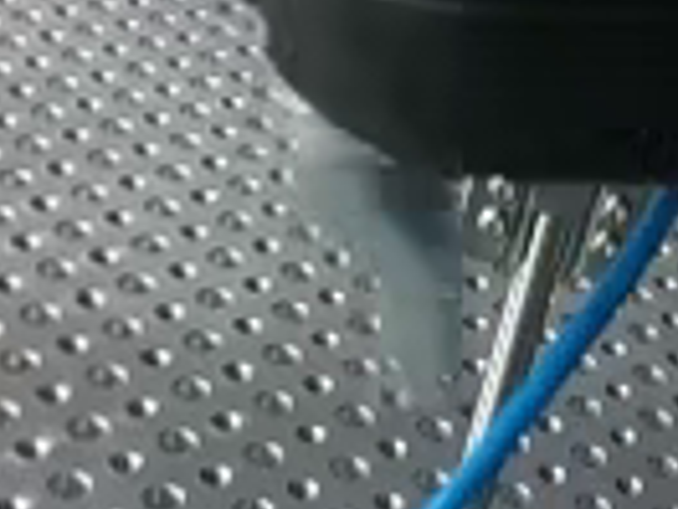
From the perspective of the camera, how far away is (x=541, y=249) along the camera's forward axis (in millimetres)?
262

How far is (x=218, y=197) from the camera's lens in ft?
1.527

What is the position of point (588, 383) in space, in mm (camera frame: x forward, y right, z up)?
(417, 67, -35)

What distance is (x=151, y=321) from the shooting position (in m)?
0.408

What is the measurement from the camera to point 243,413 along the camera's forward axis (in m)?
0.383

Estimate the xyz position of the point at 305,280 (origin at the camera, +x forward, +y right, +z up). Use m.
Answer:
(0.440, -0.009, -0.007)

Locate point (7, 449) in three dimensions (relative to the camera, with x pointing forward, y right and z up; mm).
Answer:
(361, -72, -43)

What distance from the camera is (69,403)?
1.235 feet

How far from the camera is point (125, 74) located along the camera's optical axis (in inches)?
20.42

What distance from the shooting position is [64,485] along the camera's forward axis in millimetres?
357

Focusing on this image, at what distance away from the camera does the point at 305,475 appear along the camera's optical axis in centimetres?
36.8

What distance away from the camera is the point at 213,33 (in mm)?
556
